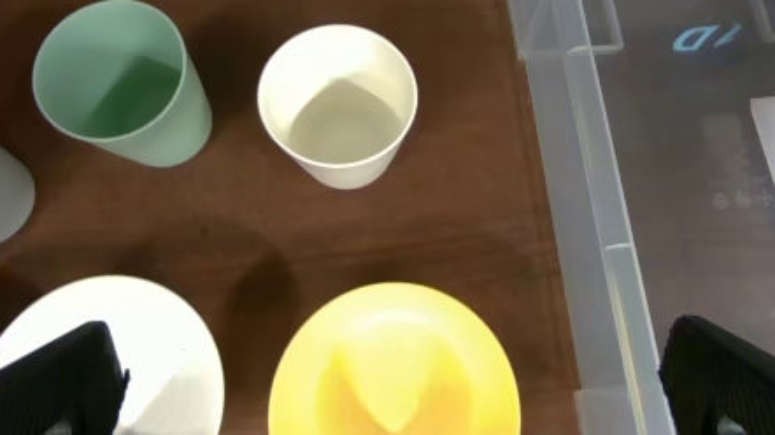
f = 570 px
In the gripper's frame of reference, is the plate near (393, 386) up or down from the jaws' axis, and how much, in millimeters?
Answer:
down by 182 mm
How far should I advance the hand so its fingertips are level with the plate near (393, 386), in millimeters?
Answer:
152 mm
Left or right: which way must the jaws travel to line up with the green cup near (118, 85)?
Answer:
left
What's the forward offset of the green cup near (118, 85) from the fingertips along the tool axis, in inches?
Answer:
9.9 in
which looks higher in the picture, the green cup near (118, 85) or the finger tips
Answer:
the green cup near (118, 85)
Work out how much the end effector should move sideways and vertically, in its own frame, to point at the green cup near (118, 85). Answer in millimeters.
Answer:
left by 168 mm and down by 43 mm
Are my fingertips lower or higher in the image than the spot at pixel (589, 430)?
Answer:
higher
